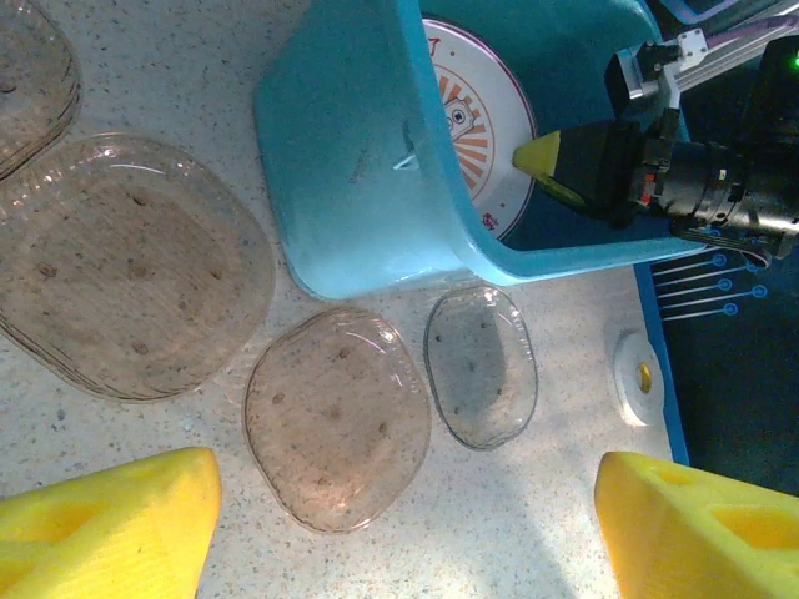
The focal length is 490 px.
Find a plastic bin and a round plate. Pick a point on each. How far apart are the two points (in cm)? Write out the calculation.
Plastic bin: at (347, 100), depth ≈ 25.9 cm
Round plate: at (490, 115), depth ≈ 37.3 cm
Gap in the image plane ≈ 10.3 cm
Depth gap = 37.3 − 25.9 = 11.4 cm
Straight-line distance = √(gap in the image plane² + depth gap²) = √(10.3² + 11.4²) = 15.4 cm
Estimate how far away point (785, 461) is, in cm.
64.3
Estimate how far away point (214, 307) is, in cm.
31.1
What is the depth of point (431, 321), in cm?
42.9
